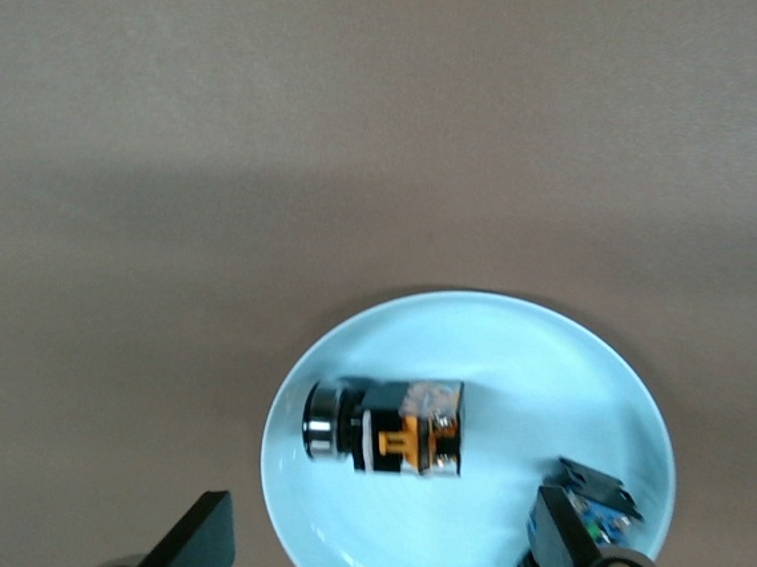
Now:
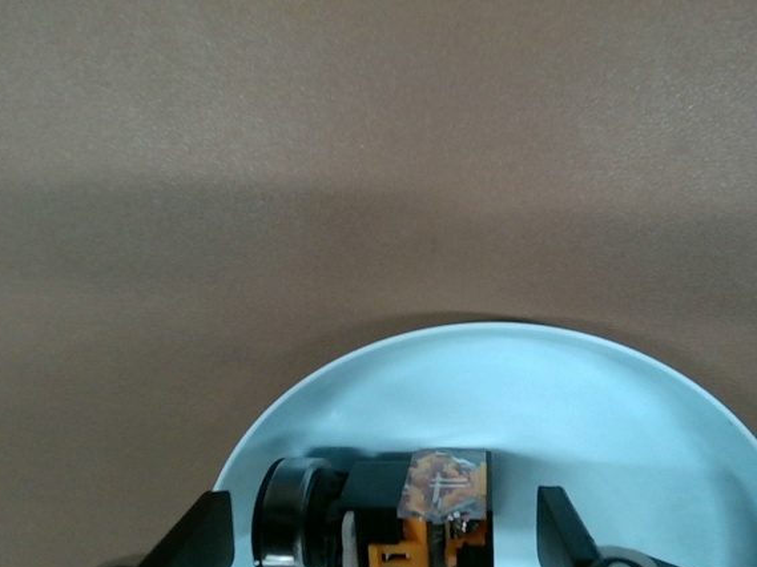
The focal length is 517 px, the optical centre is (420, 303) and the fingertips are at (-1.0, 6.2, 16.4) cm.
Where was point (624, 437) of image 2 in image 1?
[557, 376]
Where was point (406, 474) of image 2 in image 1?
[405, 393]
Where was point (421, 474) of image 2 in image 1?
[415, 393]
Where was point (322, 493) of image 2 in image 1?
[349, 402]
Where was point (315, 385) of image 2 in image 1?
[344, 331]
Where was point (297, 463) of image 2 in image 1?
[331, 385]
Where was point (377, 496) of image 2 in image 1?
[385, 403]
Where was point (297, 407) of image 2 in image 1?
[330, 347]
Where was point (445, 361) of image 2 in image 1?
[435, 317]
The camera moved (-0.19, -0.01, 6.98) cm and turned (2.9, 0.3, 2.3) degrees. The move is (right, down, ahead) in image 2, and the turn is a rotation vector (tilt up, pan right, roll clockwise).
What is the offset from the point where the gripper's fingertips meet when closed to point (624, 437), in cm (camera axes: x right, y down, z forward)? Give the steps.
In image 1: (557, 376)
Lens distortion: small
With the camera's turn undone = (557, 376) rotated by (-2.9, -0.3, -2.3) degrees = (559, 397)
Parallax in x = 559 - 624 = -65 px
Pixels from centre = 559 - 420 = 139 px
Depth = (focal length * move right - pixels from centre * move ahead) / parallax = (517 * (-0.19) - 139 * 6.98) / (-65) = (-98.23 - 970.22) / (-65) = -1068.45 / (-65) = 16.4 cm
Right of the camera = (x - centre x) * depth / focal length = (624 - 420) * 16.4 / 517 = 6.5 cm
Down from the camera = (y - centre y) * depth / focal length = (437 - 303) * 16.4 / 517 = 4.3 cm
Offset = (right, down, depth) - fingertips = (6.5, 4.3, 16.4) - (-1.0, 6.2, 16.4) = (7.5, -1.9, 0.0) cm
Between the fingers? no
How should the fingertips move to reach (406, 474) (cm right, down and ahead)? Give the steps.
In image 1: (405, 393)
Lens distortion: small
With the camera's turn undone = (405, 393) rotated by (-2.9, -0.3, -2.3) degrees = (406, 421)
Parallax in y = 421 - 474 = -53 px
Pixels from centre = 421 - 303 = 118 px
Depth = (focal length * move down - pixels from centre * move ahead) / parallax = (517 * (-0.01) - 118 * 6.98) / (-53) = (-5.17 - 823.64) / (-53) = -828.81 / (-53) = 15.6 cm
Right of the camera = (x - centre x) * depth / focal length = (406 - 420) * 15.6 / 517 = -0.4 cm
Down from the camera = (y - centre y) * depth / focal length = (474 - 303) * 15.6 / 517 = 5.2 cm
Offset = (right, down, depth) - fingertips = (-0.4, 5.2, 15.6) - (-1.0, 6.2, 16.4) = (0.6, -1.0, -0.8) cm
Between the fingers? maybe
